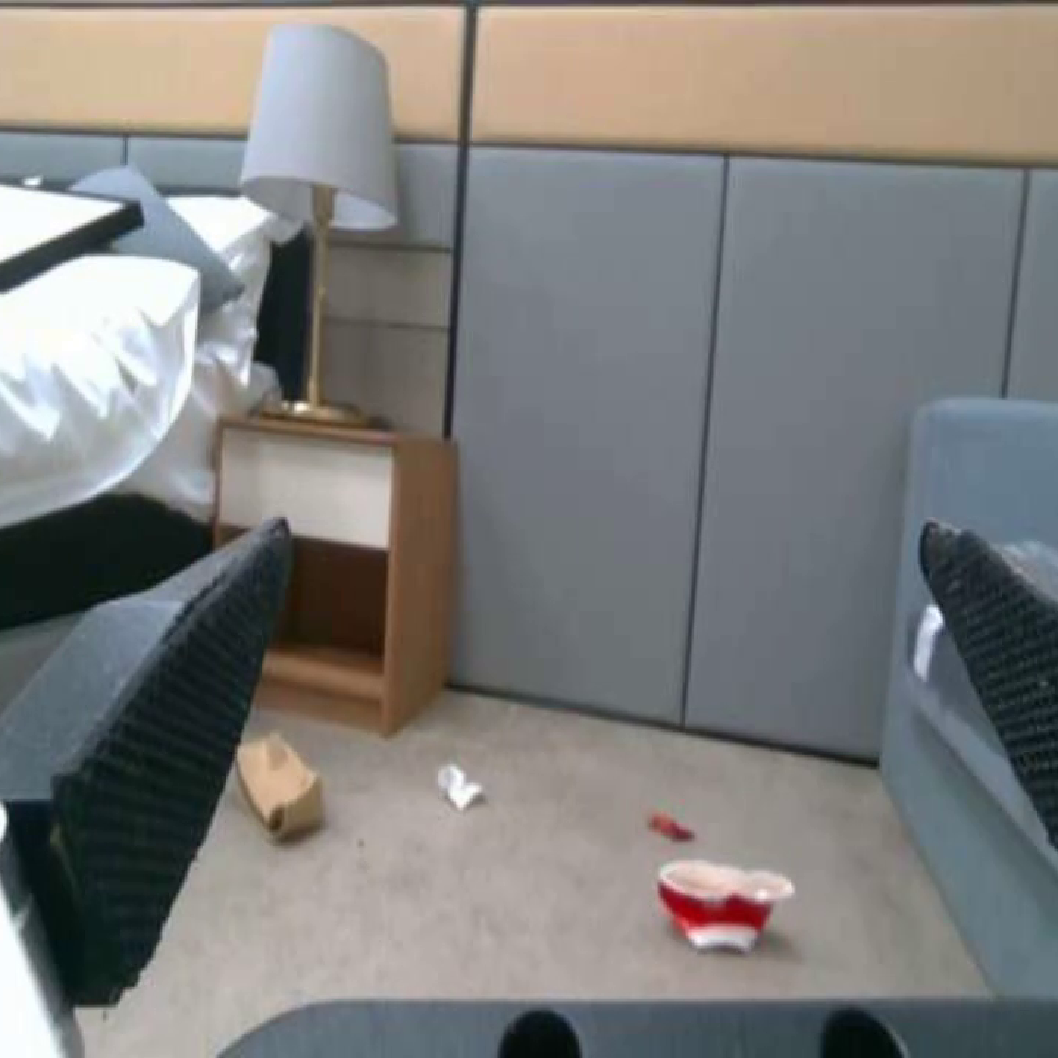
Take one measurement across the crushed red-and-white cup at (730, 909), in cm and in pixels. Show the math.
Real size ≈ 13.2 cm
Edge pixels: (660, 897), (769, 916)
Apparent size = sqrt((769 - 660)^2 + (916 - 897)^2) = 111 px
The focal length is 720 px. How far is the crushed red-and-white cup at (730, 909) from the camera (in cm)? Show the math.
Distance from the camera = focal length * real size / apparent size = 720 * 13.2 / 111 = 85.6 cm
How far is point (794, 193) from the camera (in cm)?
142.5
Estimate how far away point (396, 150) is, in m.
1.609
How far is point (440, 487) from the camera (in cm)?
153.6
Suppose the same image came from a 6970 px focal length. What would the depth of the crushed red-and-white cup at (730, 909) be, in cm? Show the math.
Distance from the camera = focal length * real size / apparent size = 6970 * 13.2 / 111 = 828.9 cm
